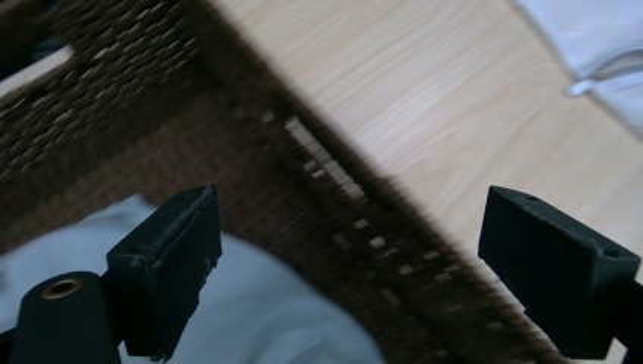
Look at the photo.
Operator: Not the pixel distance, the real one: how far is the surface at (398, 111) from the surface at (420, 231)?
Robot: 17.6 cm.
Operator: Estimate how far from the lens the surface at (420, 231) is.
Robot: 14.9 cm.
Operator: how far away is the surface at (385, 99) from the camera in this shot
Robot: 30.6 cm.
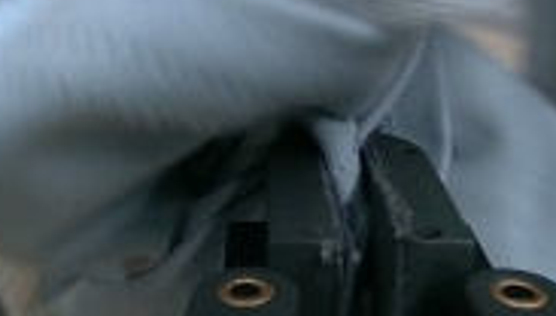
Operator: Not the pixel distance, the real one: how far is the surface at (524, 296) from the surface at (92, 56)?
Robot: 5.6 cm.
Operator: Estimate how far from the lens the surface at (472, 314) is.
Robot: 6.7 cm.
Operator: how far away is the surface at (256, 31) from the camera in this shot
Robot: 7.9 cm.
